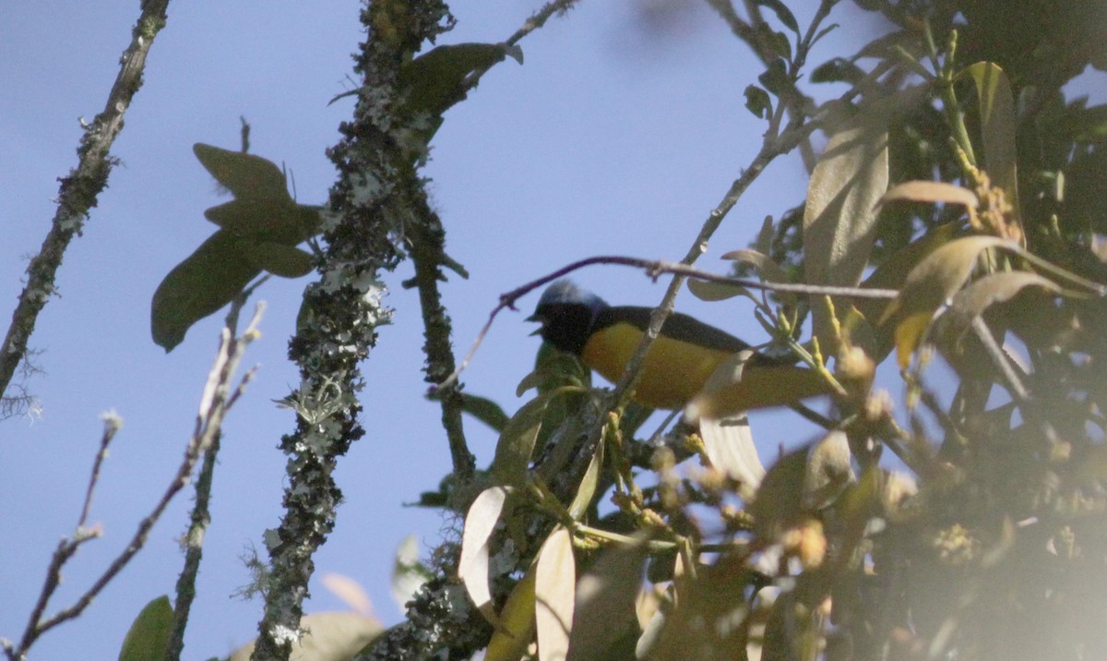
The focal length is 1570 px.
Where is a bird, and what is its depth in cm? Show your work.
Position in the image: (666, 354)
Edge pixels: (533, 312), (824, 418)
Apparent span = √((824 - 533)² + (418 - 312)²) = 310 px
Physical span ≈ 11.8 cm
Distance = focal length × physical span / apparent span = 1570 × 11.8 / 310 = 59.8 cm
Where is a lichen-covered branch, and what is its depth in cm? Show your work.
Position in the image: (438, 330)
Edge pixels: (419, 188), (463, 481)
Apparent span = √((463 - 419)² + (481 - 188)²) = 296 px
Physical span ≈ 9.4 cm
Distance = focal length × physical span / apparent span = 1570 × 9.4 / 296 = 49.9 cm
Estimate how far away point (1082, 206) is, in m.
0.41
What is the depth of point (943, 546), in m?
0.33
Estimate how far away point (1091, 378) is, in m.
0.35
